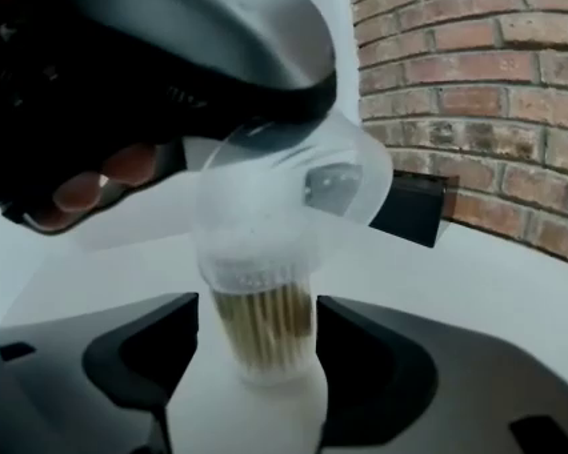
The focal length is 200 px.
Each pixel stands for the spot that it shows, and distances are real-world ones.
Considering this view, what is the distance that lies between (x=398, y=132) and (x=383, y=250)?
0.27 metres

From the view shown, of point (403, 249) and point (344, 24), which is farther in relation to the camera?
point (344, 24)

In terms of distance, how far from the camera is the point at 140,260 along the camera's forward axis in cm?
21.5

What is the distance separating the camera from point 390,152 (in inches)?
15.29

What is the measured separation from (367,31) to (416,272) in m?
0.49

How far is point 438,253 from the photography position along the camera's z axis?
233 mm

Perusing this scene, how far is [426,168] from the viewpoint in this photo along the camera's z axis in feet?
1.11

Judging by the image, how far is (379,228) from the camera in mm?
298

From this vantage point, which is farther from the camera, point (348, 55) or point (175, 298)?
point (348, 55)

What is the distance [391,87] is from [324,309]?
1.509 ft

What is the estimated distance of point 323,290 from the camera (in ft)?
0.61

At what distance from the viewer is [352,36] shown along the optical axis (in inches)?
13.55

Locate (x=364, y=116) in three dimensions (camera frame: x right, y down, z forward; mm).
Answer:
(191, -246, 409)

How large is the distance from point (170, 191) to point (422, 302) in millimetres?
350

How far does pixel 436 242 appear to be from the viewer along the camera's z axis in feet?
0.84

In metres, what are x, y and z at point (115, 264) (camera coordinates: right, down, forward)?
(-0.206, 0.053, 0.200)
